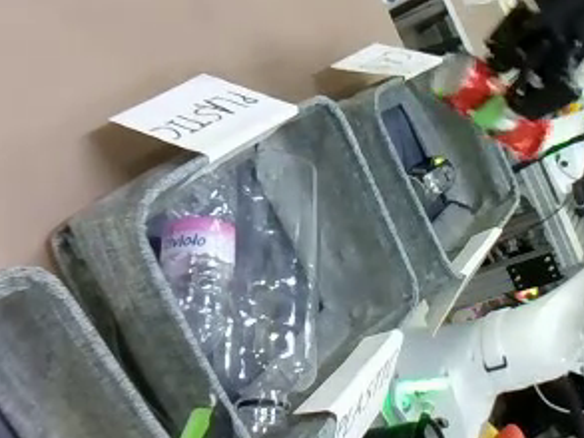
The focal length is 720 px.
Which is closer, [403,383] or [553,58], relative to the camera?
[553,58]

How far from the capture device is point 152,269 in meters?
0.44

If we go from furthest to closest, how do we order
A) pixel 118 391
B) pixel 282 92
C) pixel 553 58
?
pixel 282 92
pixel 553 58
pixel 118 391

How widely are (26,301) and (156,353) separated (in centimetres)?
9.8

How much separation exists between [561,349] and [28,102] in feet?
2.28

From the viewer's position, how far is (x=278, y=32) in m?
0.77

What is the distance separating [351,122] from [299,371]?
24.2 cm

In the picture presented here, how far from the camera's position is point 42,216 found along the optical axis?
1.608 ft

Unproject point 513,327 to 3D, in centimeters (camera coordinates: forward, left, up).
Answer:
(91.1, -29.1, -14.2)

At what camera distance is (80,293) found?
0.48 metres

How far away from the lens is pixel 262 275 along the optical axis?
0.64 meters

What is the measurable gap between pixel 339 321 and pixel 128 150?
10.49 inches

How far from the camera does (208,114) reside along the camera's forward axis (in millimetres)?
548

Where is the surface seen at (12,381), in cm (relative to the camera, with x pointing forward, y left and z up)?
(42.4, 17.8, -9.8)

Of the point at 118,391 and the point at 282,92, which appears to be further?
the point at 282,92

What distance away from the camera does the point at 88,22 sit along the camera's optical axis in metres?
0.55

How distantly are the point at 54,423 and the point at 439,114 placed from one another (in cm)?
68.4

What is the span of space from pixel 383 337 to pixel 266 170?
7.43 inches

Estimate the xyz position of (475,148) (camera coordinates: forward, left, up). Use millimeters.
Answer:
(951, -246, 99)

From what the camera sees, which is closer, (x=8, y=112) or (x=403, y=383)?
(x=8, y=112)

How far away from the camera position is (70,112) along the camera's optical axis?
52.7 cm

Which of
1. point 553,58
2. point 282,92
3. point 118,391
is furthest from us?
point 282,92

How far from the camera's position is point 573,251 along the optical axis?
6.080 ft
